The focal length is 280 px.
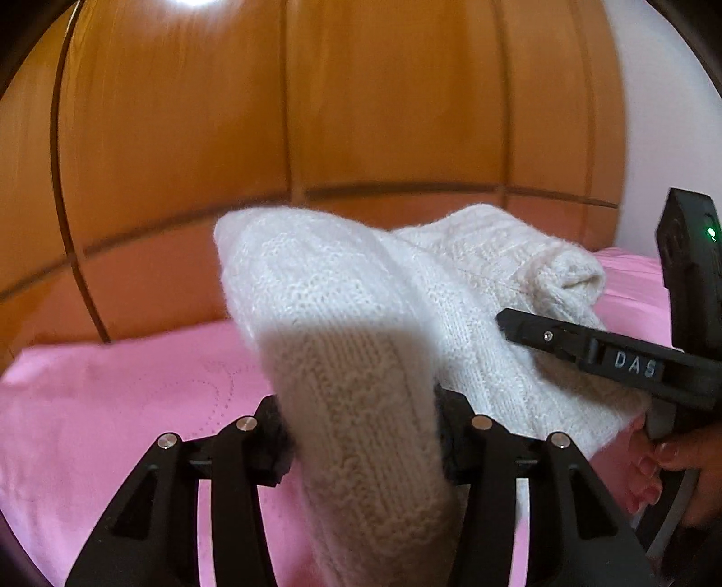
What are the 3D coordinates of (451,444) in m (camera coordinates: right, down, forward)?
(0.030, 0.046, 0.076)

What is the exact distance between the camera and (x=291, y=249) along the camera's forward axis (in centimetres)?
12.0

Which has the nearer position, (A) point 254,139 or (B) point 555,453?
(B) point 555,453

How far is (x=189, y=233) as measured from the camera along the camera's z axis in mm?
322

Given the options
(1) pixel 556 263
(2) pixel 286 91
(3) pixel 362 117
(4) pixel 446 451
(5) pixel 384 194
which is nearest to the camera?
(4) pixel 446 451

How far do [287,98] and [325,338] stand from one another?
0.343m

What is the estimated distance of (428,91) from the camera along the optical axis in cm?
32.7

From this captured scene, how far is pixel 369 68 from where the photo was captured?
28.7 cm

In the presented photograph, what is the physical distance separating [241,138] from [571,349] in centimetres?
39.3

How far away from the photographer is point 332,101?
11.87 inches

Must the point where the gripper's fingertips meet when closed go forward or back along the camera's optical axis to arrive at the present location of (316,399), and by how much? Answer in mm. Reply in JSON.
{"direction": "back", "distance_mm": 47}

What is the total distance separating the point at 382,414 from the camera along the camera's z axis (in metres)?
0.081

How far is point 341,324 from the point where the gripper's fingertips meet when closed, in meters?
0.047

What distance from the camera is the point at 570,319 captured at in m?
0.141

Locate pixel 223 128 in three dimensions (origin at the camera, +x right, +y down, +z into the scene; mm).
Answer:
(-171, -218, 273)

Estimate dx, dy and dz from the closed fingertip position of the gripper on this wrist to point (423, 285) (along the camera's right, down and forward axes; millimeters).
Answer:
(37, -43, 22)

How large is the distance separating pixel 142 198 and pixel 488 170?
0.559m

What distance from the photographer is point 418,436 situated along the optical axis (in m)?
0.079

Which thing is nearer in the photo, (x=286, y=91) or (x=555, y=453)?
(x=555, y=453)

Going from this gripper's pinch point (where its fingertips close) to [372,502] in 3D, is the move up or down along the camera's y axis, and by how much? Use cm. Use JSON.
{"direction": "down", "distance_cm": 2.7}

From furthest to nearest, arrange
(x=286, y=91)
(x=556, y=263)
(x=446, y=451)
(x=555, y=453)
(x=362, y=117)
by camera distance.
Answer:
(x=362, y=117)
(x=286, y=91)
(x=556, y=263)
(x=446, y=451)
(x=555, y=453)

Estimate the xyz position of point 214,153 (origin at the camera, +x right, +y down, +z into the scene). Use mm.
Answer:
(-184, -189, 285)

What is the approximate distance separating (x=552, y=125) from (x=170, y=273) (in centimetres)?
78.7

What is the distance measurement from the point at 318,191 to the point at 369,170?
80mm

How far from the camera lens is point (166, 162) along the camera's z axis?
0.262m

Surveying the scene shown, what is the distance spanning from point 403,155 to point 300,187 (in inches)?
6.33

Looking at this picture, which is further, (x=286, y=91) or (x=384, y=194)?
(x=384, y=194)
